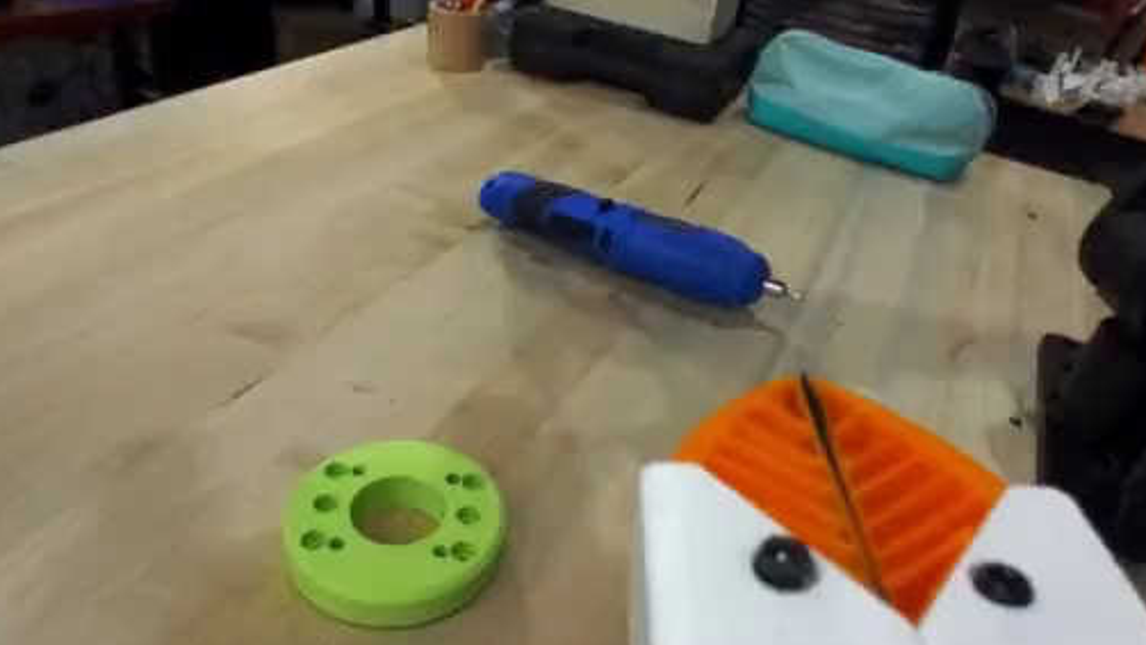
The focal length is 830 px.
Edge to edge, the screwdriver spans 4.5 centimeters.
The screwdriver at (620, 233) and the teal pouch at (869, 101) are 40.9 centimeters apart.
Relative to the camera, the screwdriver sits at a depth of 54.1 centimeters.
